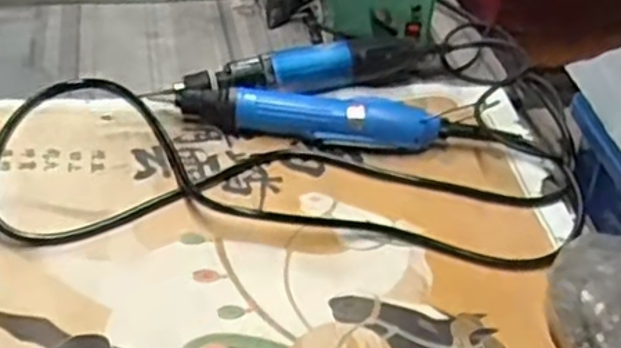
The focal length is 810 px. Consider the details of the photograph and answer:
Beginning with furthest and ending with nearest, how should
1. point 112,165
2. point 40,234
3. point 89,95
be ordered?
1. point 89,95
2. point 112,165
3. point 40,234

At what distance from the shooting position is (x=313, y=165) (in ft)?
2.114

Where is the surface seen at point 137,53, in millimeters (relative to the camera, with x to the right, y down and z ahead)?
(-165, -115, 773)

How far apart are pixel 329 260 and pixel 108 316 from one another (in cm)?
15.2

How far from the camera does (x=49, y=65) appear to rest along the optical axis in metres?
0.735

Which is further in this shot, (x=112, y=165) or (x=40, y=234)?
(x=112, y=165)

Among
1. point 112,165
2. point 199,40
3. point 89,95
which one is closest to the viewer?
point 112,165

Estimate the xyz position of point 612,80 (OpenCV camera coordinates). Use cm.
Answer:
(22.8, -7.1, 60.9)

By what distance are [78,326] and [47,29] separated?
1.289 feet

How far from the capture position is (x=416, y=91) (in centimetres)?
73.6

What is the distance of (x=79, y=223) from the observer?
572 mm

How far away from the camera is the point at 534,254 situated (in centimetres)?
58.1

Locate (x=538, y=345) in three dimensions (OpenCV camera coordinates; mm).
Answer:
(145, 109, 510)

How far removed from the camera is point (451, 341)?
51.0 centimetres

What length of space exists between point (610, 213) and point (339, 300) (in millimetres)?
222

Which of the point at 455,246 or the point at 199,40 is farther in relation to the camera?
the point at 199,40

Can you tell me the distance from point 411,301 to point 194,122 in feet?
0.823

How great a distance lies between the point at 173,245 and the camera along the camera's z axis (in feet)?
1.819

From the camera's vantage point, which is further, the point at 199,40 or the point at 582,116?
the point at 199,40

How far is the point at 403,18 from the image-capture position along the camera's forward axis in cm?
75.3

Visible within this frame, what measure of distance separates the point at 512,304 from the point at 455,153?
0.169 metres

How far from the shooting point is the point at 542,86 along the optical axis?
2.269 ft

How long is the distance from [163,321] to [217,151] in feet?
0.608
